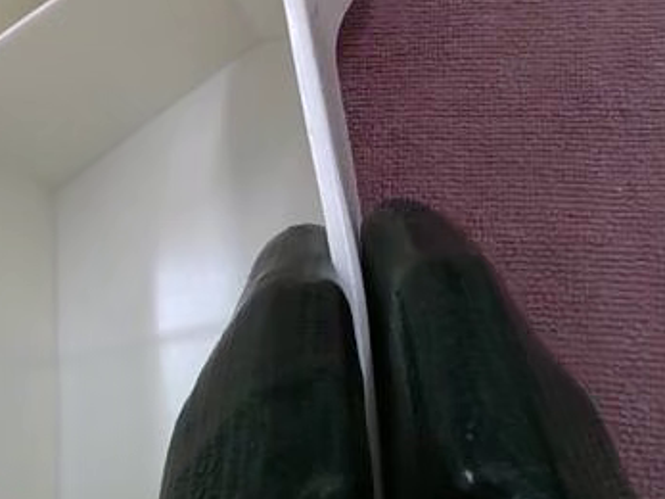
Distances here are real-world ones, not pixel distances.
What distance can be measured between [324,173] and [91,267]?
0.281 ft

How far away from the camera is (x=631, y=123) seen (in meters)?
0.133

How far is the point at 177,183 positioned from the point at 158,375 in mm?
37

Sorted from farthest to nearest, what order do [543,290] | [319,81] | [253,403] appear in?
1. [543,290]
2. [319,81]
3. [253,403]

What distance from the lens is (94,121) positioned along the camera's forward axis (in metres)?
0.155

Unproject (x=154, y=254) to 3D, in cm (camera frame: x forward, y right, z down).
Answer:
(15.0, -3.4, 0.1)

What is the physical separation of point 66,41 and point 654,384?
11.3 centimetres

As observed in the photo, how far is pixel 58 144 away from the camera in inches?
6.16

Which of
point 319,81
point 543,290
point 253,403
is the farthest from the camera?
point 543,290

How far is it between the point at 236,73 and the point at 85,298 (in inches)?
2.11

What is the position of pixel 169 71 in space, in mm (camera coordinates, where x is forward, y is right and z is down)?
(152, -32, -35)

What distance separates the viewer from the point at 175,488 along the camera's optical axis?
63 mm

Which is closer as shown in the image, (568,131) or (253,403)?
(253,403)

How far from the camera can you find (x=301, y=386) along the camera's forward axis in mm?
64

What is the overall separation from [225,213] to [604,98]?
0.070 meters

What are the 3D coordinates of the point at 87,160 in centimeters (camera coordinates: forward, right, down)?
(16.2, -5.2, -1.9)

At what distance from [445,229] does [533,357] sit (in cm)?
2.0

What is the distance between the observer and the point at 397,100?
146 mm

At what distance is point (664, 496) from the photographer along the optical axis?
0.373 ft

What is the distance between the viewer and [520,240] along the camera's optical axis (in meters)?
0.131

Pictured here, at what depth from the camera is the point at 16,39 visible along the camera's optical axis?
132 millimetres

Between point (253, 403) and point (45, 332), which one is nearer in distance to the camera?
point (253, 403)

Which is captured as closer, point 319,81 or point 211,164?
point 319,81
